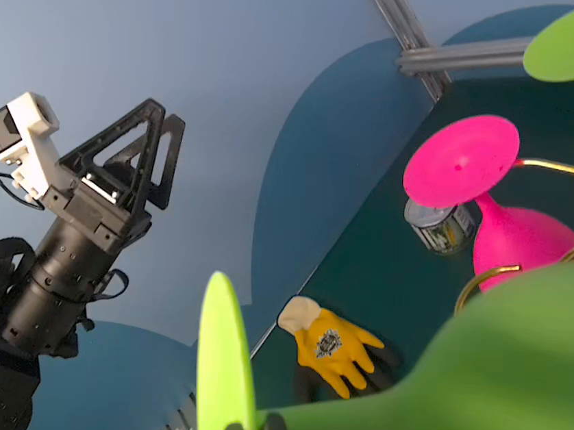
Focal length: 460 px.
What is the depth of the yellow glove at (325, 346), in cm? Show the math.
Real size ~ 7.9 cm
Edges: (312, 369), (342, 319)
Apparent size = sqrt((342 - 312)**2 + (369 - 319)**2) = 58 px
Distance from the camera = focal length * real size / apparent size = 460 * 7.9 / 58 = 62.7 cm
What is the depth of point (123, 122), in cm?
32.8
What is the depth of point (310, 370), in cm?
64.6
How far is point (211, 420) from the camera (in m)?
0.111
